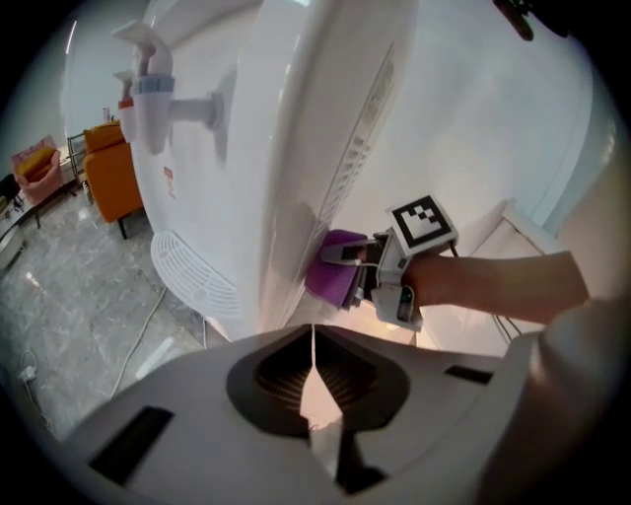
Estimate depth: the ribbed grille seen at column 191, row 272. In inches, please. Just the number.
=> 7.6
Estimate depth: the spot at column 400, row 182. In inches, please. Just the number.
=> 17.3
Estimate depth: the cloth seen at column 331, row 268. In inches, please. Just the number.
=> 9.4
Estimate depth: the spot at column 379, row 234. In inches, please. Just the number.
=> 7.4
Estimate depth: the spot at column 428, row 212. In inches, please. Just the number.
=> 5.8
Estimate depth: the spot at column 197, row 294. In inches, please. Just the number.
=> 7.0
